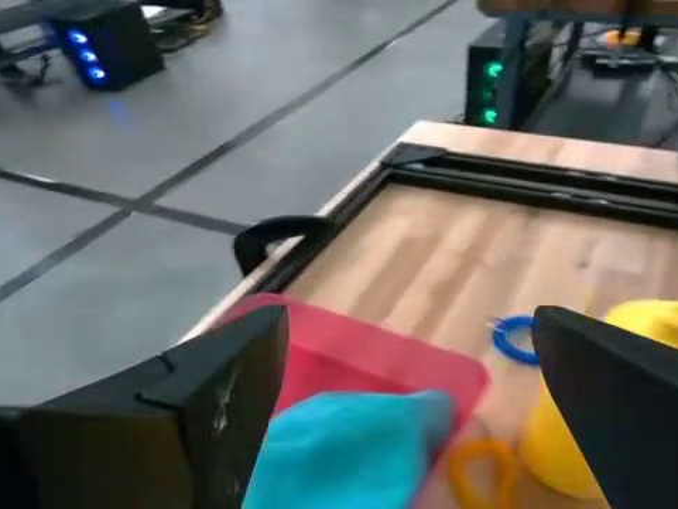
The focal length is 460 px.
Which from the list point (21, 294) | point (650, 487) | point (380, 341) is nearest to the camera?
point (650, 487)

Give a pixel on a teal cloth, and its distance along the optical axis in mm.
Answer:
(345, 446), 327 mm

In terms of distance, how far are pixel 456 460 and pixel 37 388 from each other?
152.3cm

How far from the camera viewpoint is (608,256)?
0.463 metres

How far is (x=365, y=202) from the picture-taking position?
1.907 feet

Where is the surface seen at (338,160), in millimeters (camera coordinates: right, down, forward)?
(1, -452, 2214)

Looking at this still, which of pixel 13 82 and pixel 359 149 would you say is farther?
pixel 13 82

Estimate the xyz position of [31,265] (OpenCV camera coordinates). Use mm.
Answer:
(-1239, 43, 1901)

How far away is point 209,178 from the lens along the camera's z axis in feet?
7.287

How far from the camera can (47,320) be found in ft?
5.416

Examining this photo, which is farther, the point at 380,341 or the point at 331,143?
the point at 331,143

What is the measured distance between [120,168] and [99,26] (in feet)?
3.788

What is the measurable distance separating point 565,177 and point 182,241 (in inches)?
65.06

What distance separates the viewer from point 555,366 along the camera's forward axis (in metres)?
0.095

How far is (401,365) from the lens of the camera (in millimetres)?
391

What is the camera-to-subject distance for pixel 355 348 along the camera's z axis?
411 millimetres

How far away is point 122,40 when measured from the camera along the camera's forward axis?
3.047 meters

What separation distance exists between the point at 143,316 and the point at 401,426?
1471 mm
